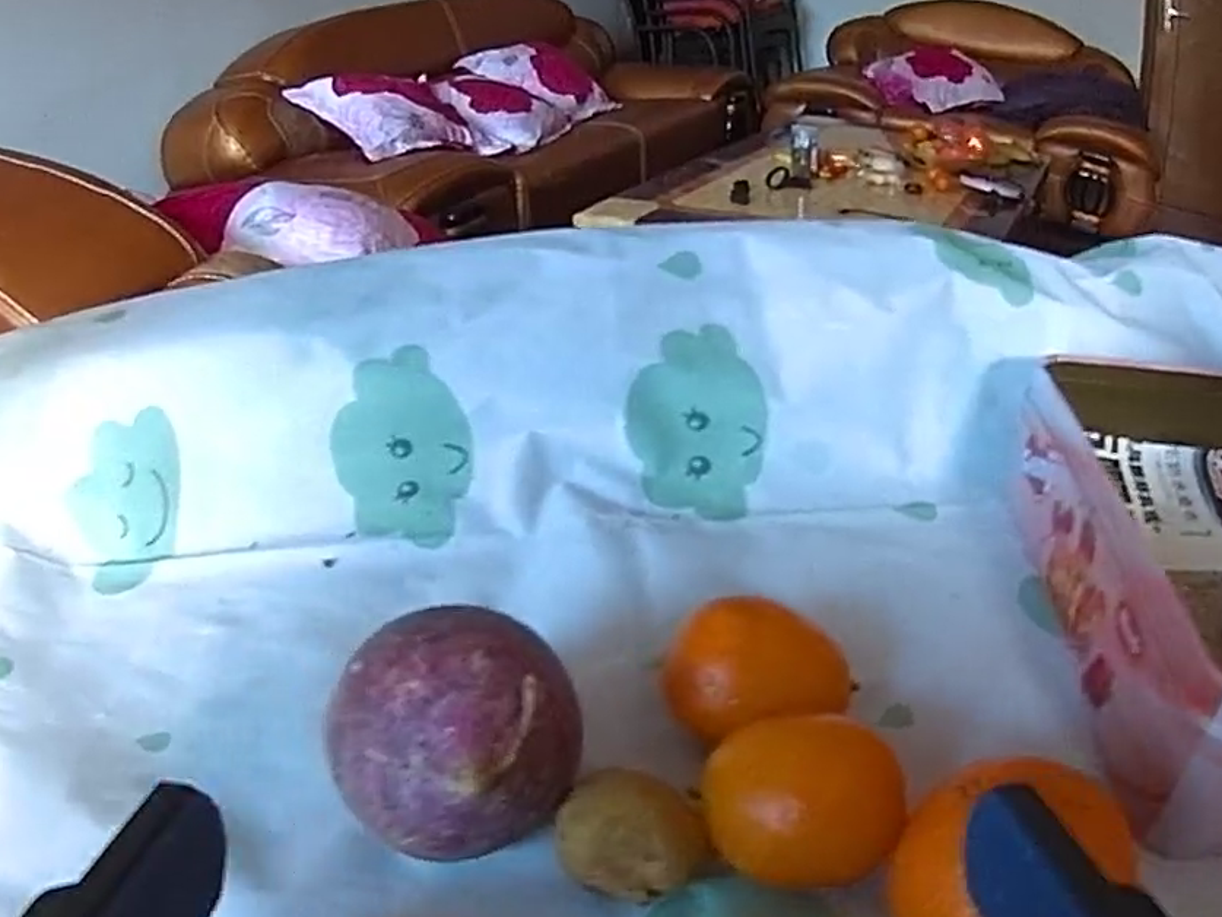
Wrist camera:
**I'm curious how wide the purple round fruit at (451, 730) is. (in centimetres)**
4.9 centimetres

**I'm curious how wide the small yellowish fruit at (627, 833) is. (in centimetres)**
2.9 centimetres

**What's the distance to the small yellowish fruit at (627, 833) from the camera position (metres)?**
0.157 metres

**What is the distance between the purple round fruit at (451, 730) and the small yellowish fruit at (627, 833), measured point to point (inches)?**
1.5 inches

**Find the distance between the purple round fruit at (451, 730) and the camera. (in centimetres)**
15.1 centimetres

